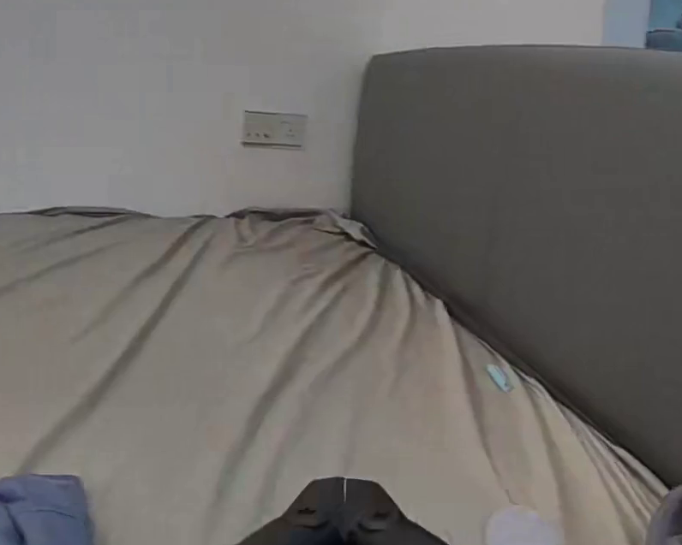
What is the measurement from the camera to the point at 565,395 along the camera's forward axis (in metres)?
0.634

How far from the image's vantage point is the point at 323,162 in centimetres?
143.4

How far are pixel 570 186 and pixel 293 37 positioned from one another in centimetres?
95.9

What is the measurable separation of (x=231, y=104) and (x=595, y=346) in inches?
43.65

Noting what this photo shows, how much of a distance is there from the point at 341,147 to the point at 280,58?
1.054 feet

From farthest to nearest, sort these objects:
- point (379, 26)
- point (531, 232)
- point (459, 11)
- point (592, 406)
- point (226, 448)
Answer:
point (379, 26), point (459, 11), point (531, 232), point (592, 406), point (226, 448)

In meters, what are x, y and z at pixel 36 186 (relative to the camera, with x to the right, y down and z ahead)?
(-0.853, -0.245, 1.187)

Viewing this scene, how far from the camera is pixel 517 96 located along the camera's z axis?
2.369 ft

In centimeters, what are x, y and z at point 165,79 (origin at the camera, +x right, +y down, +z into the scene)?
(-47.4, -52.4, 120.7)

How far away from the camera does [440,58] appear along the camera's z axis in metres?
0.948

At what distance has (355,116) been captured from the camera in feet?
4.631

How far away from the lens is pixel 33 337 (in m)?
0.634

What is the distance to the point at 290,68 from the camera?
1.302 metres

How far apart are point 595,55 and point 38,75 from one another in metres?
1.286

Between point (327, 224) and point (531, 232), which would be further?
point (327, 224)

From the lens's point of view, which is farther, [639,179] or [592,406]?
[592,406]

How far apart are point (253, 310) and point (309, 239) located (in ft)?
1.471

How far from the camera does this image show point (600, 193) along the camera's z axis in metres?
0.573

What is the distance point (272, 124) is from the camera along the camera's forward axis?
4.426ft

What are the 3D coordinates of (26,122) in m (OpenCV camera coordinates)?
(-0.854, -0.413, 1.116)

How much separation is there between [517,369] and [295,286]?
446 millimetres

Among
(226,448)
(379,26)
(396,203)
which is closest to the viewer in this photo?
(226,448)
